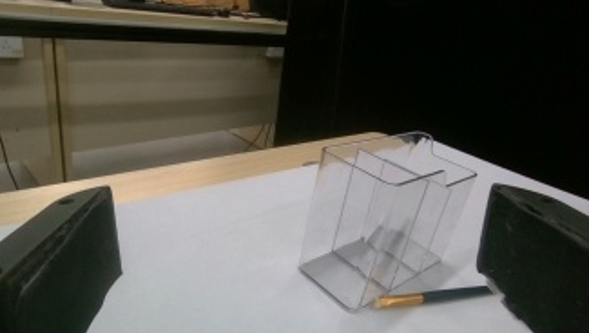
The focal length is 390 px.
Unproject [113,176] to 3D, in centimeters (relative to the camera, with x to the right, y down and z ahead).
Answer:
(-20.9, 1.1, 43.6)

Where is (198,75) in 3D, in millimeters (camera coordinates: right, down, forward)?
(-405, -385, 1634)

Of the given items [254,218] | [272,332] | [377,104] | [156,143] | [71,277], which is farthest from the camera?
[156,143]

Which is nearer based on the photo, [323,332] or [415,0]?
[323,332]

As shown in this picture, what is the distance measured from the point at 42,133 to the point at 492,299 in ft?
4.570

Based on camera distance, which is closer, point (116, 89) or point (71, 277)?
point (71, 277)

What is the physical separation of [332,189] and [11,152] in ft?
4.394

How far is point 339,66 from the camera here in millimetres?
1553

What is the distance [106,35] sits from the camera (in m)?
0.967

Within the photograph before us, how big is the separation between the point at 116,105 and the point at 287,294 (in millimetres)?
1374

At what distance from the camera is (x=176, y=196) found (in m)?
0.377

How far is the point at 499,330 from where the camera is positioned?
0.949ft

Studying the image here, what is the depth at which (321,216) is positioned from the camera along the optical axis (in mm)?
280

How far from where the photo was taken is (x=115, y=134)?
147.9cm

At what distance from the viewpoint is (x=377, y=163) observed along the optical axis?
294mm

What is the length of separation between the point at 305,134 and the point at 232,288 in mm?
1357

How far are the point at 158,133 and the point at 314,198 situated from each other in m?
1.460

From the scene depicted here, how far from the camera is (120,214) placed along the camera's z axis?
331 millimetres

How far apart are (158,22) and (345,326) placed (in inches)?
42.38

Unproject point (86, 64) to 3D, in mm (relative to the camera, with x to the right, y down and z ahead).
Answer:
(-718, -354, 1301)

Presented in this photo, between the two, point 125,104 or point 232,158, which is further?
point 125,104

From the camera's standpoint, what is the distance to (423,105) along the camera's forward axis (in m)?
1.362

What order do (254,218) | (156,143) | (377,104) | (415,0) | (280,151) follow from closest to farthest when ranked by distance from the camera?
1. (254,218)
2. (280,151)
3. (415,0)
4. (377,104)
5. (156,143)
